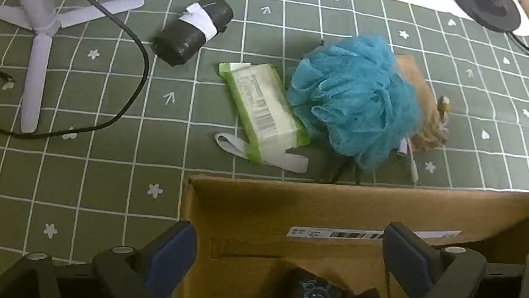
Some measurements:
In terms of the image's left and right, which way does the green wipes pack go to reach the cardboard box @ [373, 209]? right
Quick one: in the image, is the cardboard box @ [373, 209] down or up from the green wipes pack? down
Answer right or left: where is the cardboard box @ [373, 209] relative to the white tripod stand @ [28, 12] in the photo? right
When the teal bath pouf is moved to the white tripod stand @ [28, 12], does it go right or left in the photo? left
